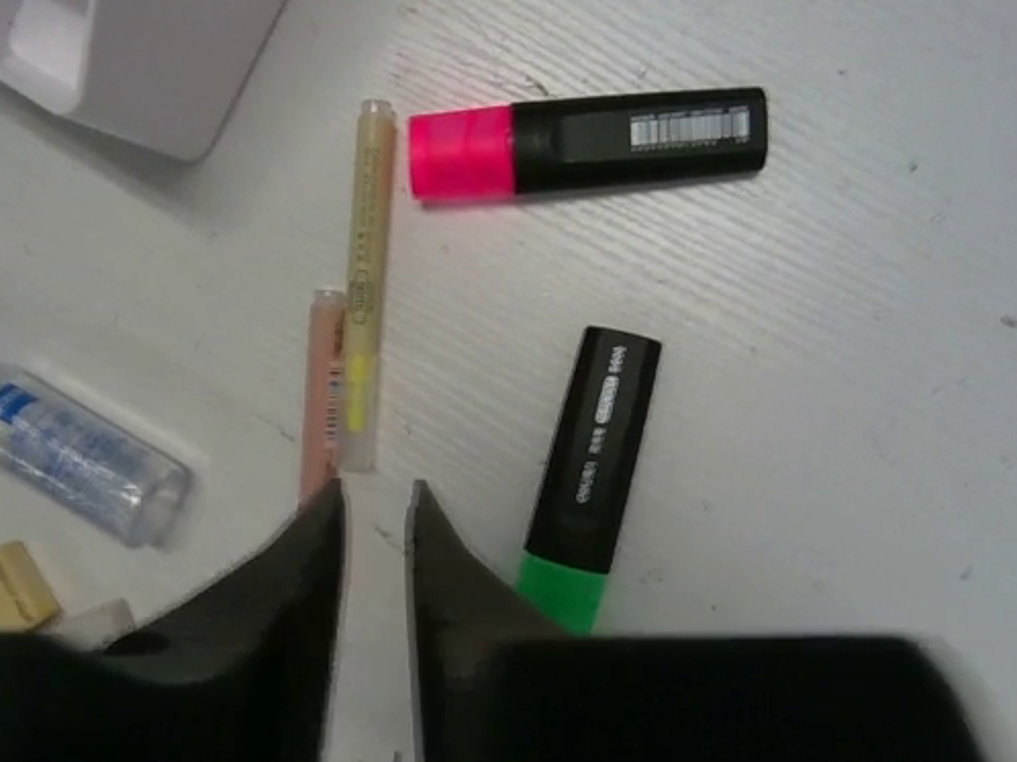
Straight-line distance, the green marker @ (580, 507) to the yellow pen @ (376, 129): 5.3 in.
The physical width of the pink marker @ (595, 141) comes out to 1.0 in.
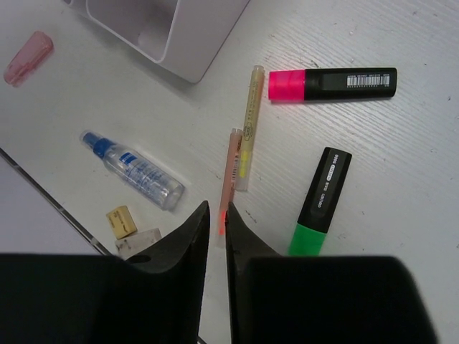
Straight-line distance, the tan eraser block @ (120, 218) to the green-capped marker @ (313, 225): 8.1 in.
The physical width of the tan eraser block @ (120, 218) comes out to 1.0 in.
